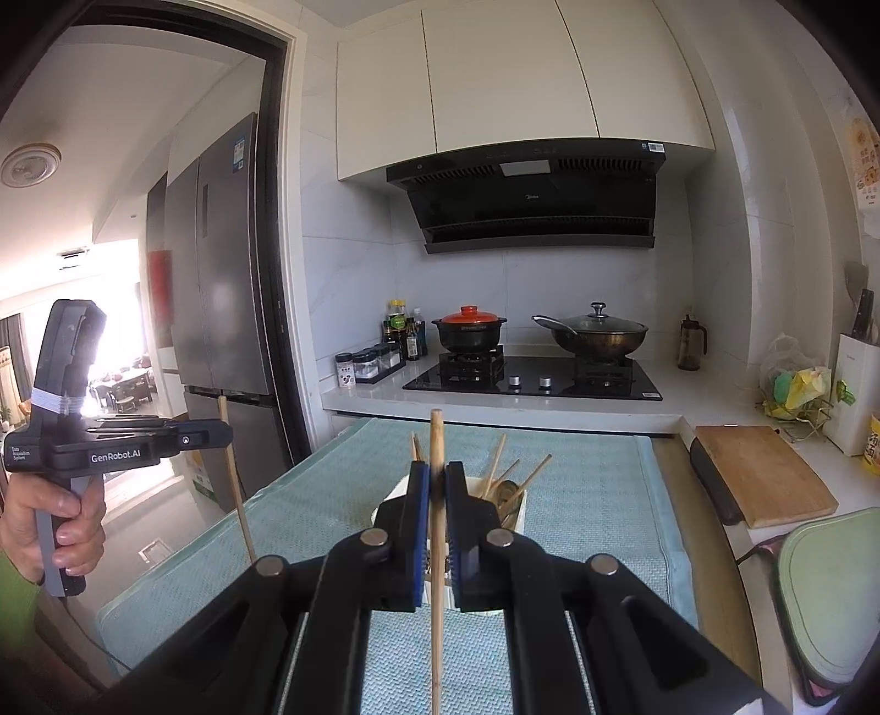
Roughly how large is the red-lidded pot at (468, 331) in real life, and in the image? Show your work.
True span ≈ 20.0 cm
Edges: (438, 329), (500, 329)
Apparent span = 500 - 438 = 62 px
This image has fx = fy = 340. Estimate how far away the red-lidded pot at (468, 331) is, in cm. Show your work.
Distance = focal length × true span / apparent span = 340 × 20.0 / 62 = 109.7 cm
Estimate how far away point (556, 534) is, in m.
0.454
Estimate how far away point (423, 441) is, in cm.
79.7
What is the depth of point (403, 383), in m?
1.079
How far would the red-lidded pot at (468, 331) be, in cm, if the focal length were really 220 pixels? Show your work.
Distance = focal length × true span / apparent span = 220 × 20.0 / 62 = 71.0 cm
